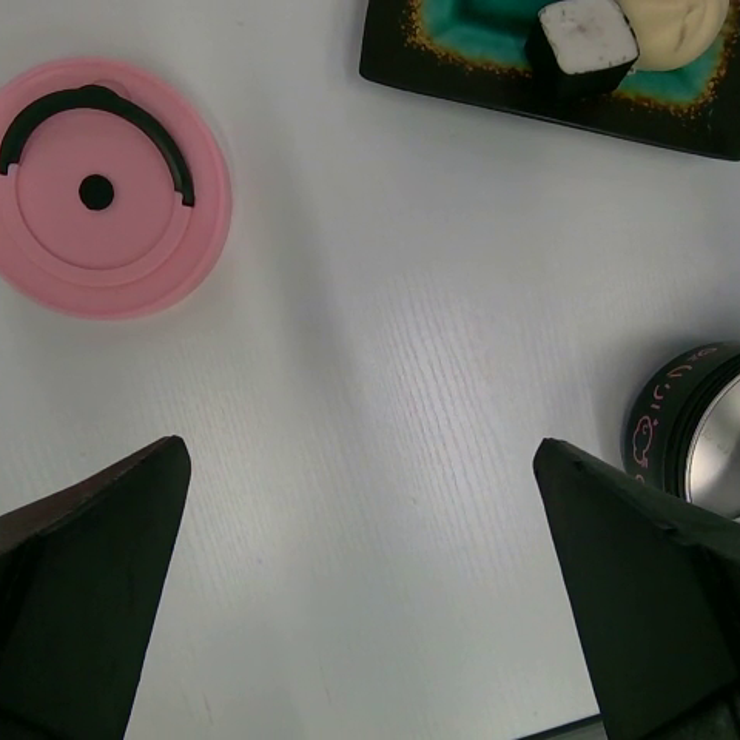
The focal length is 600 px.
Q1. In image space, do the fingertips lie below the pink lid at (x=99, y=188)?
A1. yes

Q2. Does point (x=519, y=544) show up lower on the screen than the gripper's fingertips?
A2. yes

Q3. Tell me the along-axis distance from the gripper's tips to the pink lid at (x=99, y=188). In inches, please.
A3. 6.7

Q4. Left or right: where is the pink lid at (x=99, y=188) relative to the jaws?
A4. left

